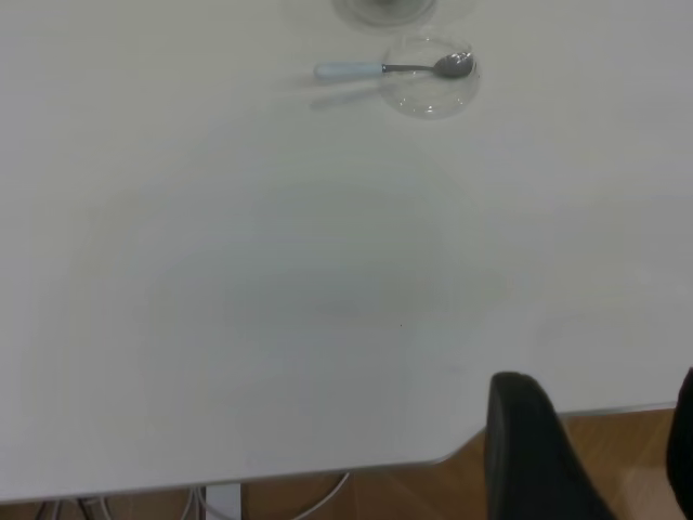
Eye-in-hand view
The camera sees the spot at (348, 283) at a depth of 503 millimeters.
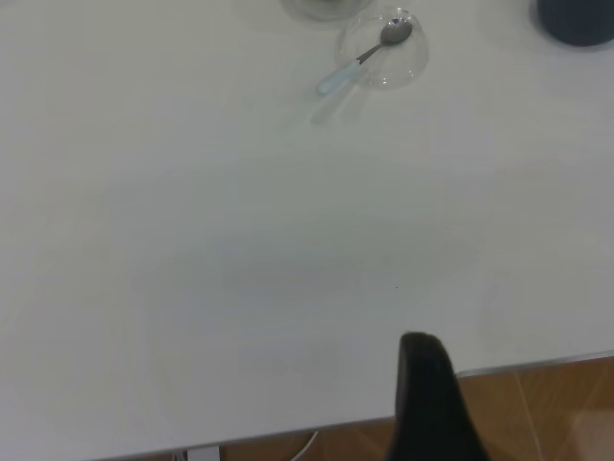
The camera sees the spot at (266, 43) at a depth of 604 millimeters.
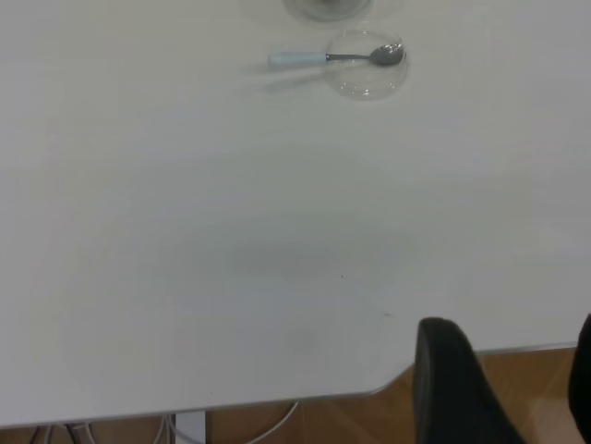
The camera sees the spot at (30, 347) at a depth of 462 millimeters.
